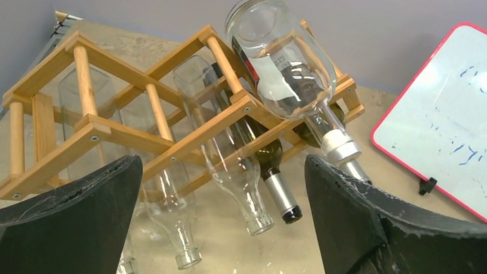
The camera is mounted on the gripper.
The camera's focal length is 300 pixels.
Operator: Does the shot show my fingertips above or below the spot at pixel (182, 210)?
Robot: above
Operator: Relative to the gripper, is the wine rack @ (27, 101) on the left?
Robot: yes
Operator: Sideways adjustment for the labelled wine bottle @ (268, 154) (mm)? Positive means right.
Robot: 55
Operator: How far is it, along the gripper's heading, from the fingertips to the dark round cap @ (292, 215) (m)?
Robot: 0.088
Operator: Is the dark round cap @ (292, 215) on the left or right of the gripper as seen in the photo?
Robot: right
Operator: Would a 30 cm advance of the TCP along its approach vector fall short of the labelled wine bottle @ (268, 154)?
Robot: no
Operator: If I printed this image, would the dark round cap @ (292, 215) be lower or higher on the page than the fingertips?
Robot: lower
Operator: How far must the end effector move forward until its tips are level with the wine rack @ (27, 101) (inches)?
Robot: 6.0
